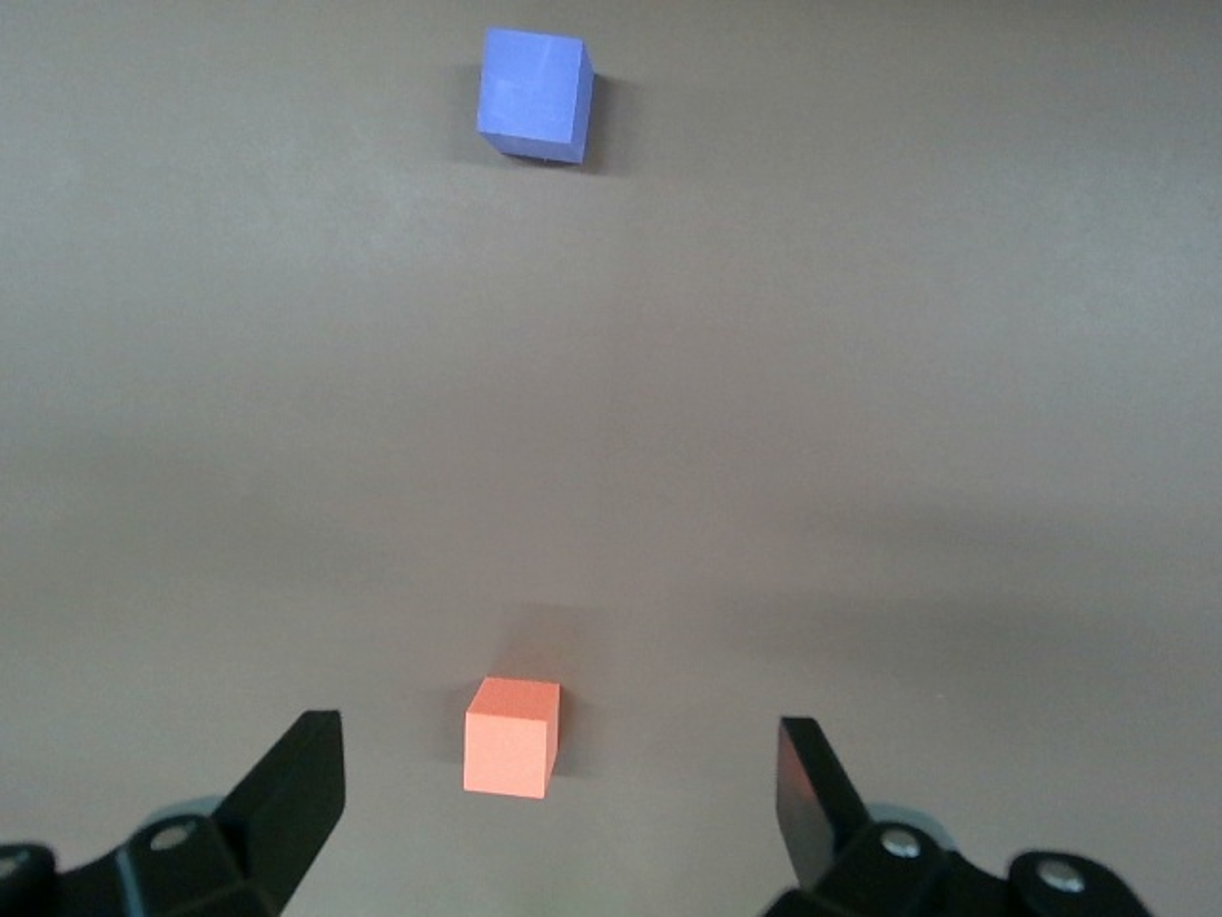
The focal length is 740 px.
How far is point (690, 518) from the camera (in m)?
0.553
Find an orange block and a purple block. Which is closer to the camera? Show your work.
Orange block: at (514, 734), depth ≈ 53.4 cm
Purple block: at (533, 96), depth ≈ 44.6 cm
Depths: 44.6 < 53.4
Closer to the camera: purple block
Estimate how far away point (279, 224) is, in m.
0.531
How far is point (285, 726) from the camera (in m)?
0.611
